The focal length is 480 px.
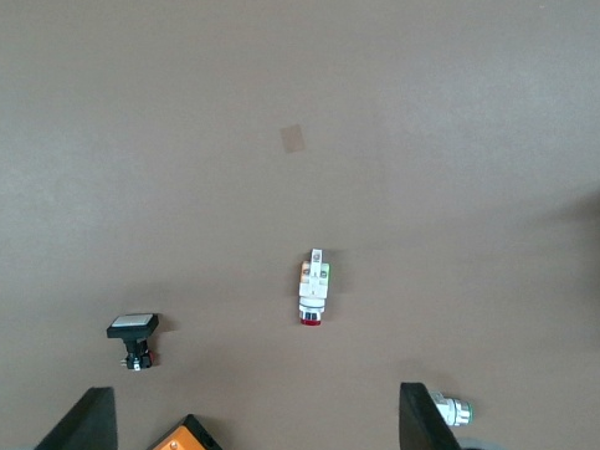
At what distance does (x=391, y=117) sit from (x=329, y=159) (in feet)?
0.273

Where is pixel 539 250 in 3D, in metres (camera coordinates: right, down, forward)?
(0.268, 0.028, 0.542)

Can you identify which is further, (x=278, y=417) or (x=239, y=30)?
(x=278, y=417)

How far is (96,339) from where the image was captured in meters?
0.570

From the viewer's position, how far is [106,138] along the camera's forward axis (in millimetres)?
550

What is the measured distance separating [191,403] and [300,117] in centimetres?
35.8

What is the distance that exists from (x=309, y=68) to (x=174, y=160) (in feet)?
0.609

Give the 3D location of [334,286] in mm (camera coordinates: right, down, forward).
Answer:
(39, 70, 554)

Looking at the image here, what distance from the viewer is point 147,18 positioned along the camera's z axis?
0.537m

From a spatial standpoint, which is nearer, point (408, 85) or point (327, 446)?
point (408, 85)

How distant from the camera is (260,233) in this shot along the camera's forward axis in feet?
1.812

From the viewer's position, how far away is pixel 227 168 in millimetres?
547

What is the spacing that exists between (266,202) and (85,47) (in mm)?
275

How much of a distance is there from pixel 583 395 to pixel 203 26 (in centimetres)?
60.1

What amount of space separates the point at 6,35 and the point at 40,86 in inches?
2.80

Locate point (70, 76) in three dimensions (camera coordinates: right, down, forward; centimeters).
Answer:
(-26.6, -17.2, 54.5)

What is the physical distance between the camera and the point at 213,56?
1.764 ft

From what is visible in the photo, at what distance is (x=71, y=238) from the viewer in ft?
1.841

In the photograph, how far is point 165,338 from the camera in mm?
567

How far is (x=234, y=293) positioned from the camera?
0.559m
